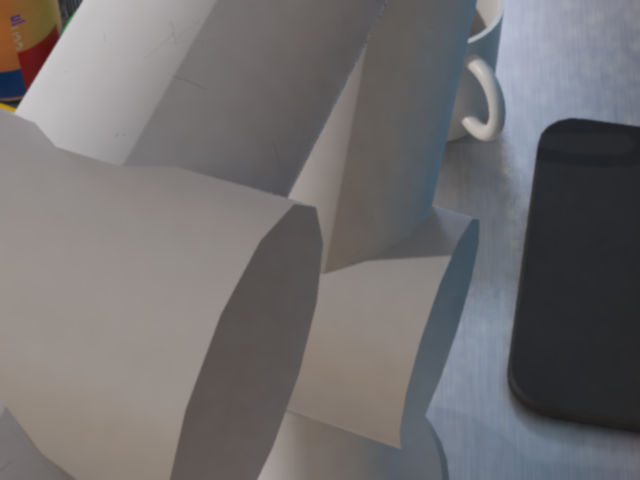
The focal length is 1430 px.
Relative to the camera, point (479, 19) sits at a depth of 922 millimetres.
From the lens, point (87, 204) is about 343 millimetres away.
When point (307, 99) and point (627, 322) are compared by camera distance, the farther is point (627, 322).
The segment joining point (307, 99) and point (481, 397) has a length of 443 millimetres.
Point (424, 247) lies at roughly 562 millimetres from the camera.
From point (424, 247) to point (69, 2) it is 501 millimetres.
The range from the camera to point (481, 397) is 808 millimetres.
